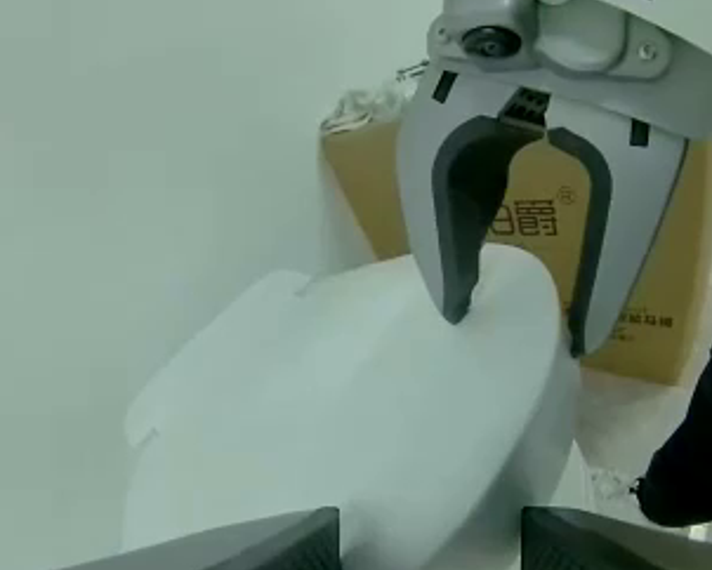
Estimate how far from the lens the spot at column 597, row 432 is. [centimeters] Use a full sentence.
From the lens, the spot at column 597, row 432 is about 62 centimeters away.
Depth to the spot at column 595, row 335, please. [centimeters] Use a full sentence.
From where the picture was taken, the spot at column 595, row 335 is about 12 centimeters away.
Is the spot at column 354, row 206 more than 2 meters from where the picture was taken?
nope
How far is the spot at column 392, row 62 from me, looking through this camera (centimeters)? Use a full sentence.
The estimated depth of the spot at column 392, row 62 from the camera is 102 centimeters.
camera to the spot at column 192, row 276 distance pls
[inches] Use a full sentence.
The distance between the lens and the spot at column 192, row 276 is 29 inches.
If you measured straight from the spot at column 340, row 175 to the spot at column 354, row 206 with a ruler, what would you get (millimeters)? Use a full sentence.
The distance from the spot at column 340, row 175 to the spot at column 354, row 206 is 90 millimeters.
